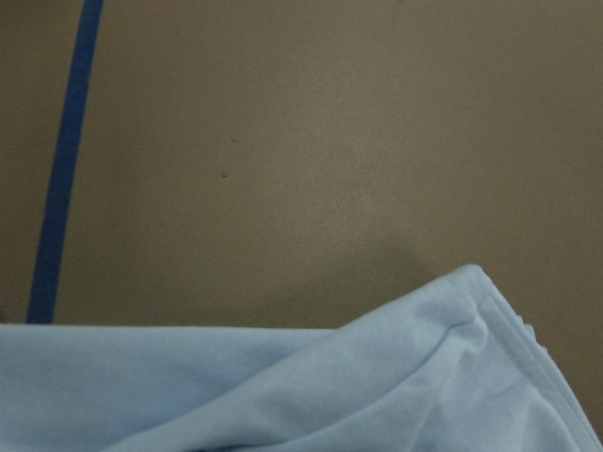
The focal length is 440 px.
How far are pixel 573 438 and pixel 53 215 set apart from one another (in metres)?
0.247

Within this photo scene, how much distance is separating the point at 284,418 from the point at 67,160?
15.2cm

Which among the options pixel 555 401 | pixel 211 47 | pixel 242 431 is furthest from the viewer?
pixel 211 47

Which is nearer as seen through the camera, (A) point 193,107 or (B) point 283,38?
(A) point 193,107

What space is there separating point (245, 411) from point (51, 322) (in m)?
0.088

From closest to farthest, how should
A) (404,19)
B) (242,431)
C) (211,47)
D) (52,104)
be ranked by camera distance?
(242,431)
(52,104)
(211,47)
(404,19)

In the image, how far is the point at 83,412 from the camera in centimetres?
16.6

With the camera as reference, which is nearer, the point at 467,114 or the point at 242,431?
the point at 242,431

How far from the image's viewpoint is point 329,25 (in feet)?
0.879

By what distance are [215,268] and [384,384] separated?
0.088 metres

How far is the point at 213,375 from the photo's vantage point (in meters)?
0.174

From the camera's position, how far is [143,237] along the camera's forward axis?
198 millimetres

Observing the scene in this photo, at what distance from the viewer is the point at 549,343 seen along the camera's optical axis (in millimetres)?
214

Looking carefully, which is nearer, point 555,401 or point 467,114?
point 555,401

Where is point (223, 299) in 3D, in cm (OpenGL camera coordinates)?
(-3.5, -3.4, -19.4)

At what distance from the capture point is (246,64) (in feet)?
0.806

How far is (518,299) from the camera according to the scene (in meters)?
0.220

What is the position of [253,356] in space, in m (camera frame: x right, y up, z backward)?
(-0.020, -0.054, -0.177)

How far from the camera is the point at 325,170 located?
9.00 inches

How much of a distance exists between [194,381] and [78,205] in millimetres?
96

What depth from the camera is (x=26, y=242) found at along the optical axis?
18.8 cm

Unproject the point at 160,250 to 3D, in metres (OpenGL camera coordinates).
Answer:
(-0.064, -0.012, -0.197)

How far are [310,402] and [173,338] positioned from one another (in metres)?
0.060
